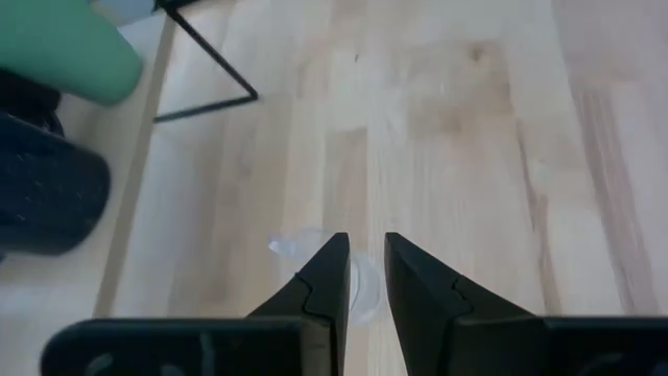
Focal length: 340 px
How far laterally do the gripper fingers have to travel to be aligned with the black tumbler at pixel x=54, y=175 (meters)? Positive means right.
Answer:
-0.196
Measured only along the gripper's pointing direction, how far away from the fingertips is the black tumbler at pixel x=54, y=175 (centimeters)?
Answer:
11.3
